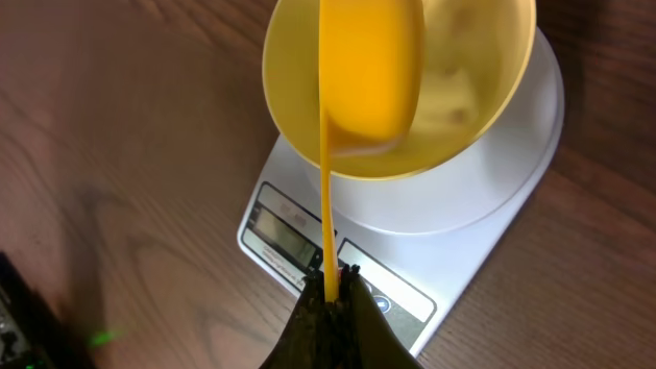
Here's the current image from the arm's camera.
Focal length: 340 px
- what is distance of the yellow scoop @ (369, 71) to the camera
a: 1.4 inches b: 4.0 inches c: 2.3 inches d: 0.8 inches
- b
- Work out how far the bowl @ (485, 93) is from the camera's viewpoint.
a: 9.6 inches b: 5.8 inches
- b
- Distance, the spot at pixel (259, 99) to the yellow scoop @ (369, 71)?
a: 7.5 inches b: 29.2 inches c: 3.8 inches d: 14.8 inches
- a
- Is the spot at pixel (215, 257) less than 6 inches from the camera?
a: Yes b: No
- b
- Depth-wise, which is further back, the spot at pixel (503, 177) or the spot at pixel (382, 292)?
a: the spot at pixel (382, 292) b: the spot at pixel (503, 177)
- a
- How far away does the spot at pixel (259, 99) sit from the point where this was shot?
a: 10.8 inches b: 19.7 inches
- a
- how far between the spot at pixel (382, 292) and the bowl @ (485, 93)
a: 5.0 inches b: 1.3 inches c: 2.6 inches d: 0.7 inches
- a
